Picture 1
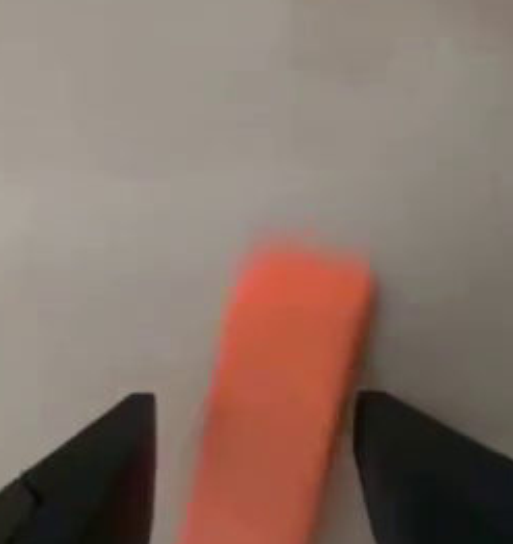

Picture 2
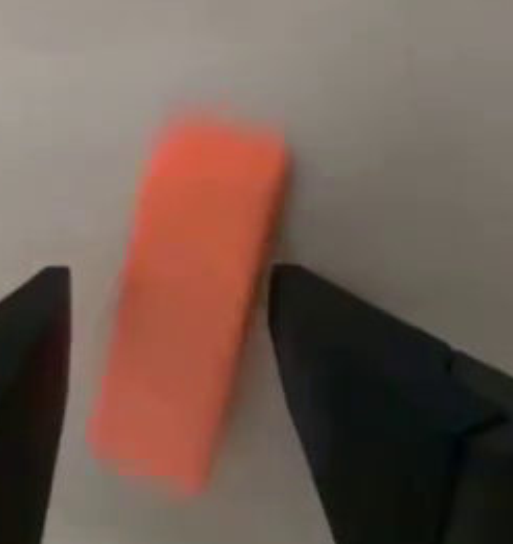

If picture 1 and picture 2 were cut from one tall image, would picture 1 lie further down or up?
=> up
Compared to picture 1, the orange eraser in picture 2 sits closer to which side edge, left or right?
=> left
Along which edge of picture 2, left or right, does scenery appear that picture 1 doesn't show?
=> right
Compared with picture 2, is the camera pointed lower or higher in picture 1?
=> higher
